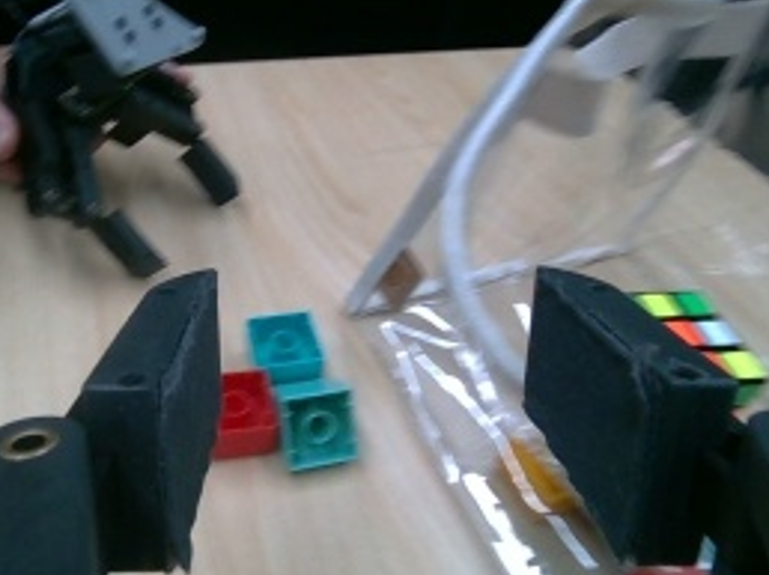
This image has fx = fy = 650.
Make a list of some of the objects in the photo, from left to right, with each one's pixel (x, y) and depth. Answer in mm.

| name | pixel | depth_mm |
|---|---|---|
| red object | [248, 424] | 277 |
| teal toy block | [287, 347] | 312 |
| teal toy block | [317, 427] | 281 |
| yellow object | [535, 469] | 279 |
| Rubik's cube | [690, 314] | 297 |

